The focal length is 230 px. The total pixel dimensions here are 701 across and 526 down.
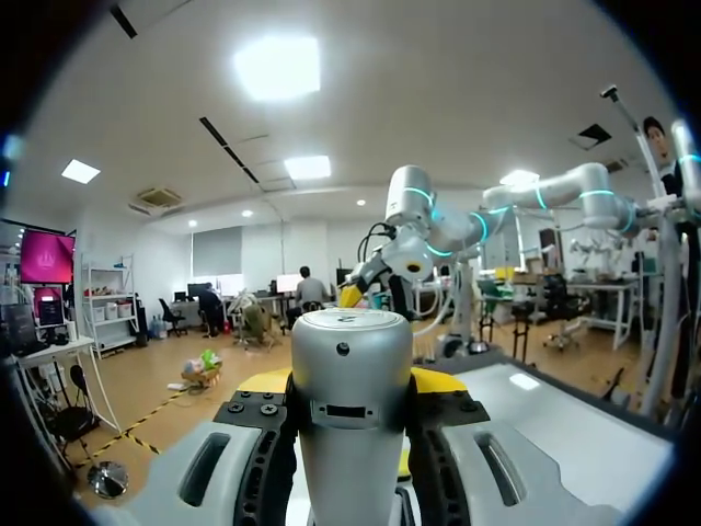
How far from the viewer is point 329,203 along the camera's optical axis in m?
4.372

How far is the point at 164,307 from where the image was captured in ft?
12.228

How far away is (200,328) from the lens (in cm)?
429.9

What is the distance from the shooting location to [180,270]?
4.370m

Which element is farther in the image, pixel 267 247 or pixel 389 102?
pixel 267 247

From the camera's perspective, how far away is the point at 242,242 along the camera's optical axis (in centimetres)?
476.8

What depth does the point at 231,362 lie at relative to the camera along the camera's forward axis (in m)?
2.669

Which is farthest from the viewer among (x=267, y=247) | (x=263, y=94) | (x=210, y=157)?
(x=267, y=247)

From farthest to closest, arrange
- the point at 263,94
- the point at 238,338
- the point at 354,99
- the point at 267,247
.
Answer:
the point at 267,247 > the point at 238,338 > the point at 354,99 > the point at 263,94

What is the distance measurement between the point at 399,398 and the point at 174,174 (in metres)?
3.651

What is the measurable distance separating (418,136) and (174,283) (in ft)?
18.366

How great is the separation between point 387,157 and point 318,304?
2.461 meters

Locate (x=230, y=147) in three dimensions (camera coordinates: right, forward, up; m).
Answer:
(-1.460, 2.127, 1.440)

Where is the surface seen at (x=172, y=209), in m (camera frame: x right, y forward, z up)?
(-3.651, 3.422, 1.220)

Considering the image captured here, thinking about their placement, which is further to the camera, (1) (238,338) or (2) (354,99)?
(1) (238,338)

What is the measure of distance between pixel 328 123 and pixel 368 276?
2322 mm

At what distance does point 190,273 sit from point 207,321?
1.460 meters

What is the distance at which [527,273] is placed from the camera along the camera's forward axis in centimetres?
339.2

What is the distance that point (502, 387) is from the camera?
41.4 cm

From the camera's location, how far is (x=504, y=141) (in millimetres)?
2231

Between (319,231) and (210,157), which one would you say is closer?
(210,157)

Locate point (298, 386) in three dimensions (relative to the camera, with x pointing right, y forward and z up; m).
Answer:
(-0.023, 0.081, -0.045)

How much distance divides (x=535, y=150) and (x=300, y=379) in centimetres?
381.2
